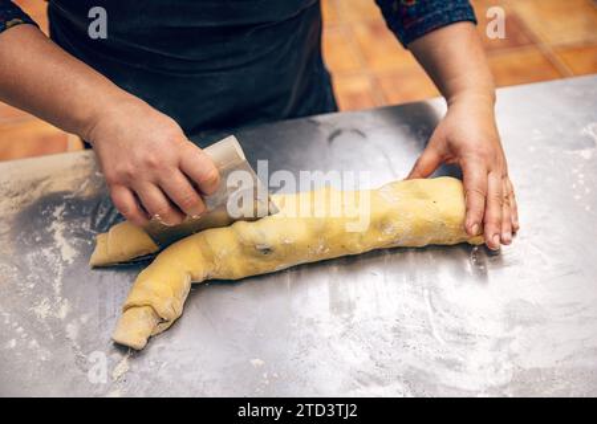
From the dough scraper located at (224, 199), how far is the spot at pixel (74, 110)?
a) 19 cm b) 60 cm c) 41 cm d) 27 cm
a
Depth to the yellow dough located at (289, 244), please.
a) 91 cm b) 50 cm
a
Assess if the spot at pixel (299, 127) is at a larger distance from the camera than the spot at pixel (74, 110).
a) No b) Yes
b
please estimate depth for the dough scraper
a) 89 cm b) 477 cm c) 272 cm d) 156 cm
a
